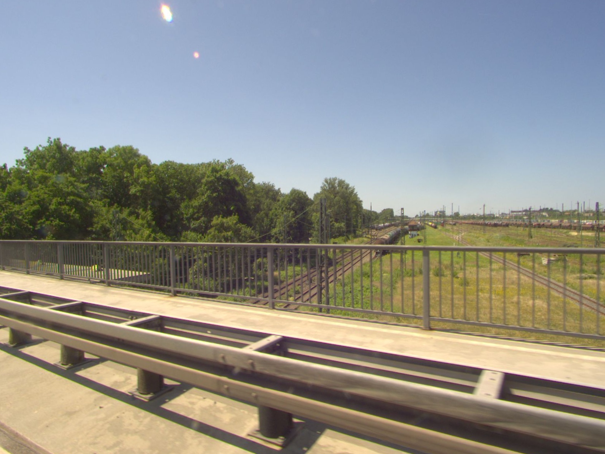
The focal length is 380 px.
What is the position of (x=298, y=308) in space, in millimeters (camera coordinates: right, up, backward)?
(-481, -8380, -40075)

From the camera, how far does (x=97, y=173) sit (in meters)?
64.7

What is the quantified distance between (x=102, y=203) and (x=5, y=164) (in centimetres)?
1270

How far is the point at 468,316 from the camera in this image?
36788 millimetres

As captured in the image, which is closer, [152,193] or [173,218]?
[152,193]

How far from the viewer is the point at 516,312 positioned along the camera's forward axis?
38312 mm

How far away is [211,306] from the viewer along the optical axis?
42.9 meters

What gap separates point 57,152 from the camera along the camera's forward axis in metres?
62.6

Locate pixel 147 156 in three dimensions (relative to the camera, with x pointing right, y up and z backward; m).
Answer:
(-28.93, 12.66, -69.43)

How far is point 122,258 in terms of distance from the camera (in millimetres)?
8215

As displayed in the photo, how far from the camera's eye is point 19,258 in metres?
11.5

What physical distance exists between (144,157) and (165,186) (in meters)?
8.40

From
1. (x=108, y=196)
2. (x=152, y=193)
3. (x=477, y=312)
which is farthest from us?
(x=152, y=193)

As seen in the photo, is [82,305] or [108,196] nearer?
[82,305]

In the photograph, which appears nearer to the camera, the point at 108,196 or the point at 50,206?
the point at 50,206

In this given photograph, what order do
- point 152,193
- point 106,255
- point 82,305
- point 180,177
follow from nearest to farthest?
point 82,305 < point 106,255 < point 152,193 < point 180,177

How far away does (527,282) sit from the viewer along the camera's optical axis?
56.2m

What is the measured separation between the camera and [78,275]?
9177mm

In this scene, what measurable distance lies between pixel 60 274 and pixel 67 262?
0.38 metres

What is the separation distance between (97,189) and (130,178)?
18.2ft

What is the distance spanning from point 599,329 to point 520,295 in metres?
14.6

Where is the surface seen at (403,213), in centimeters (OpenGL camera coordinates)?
(1732, 229, -6506)

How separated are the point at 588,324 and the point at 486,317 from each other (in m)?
8.04
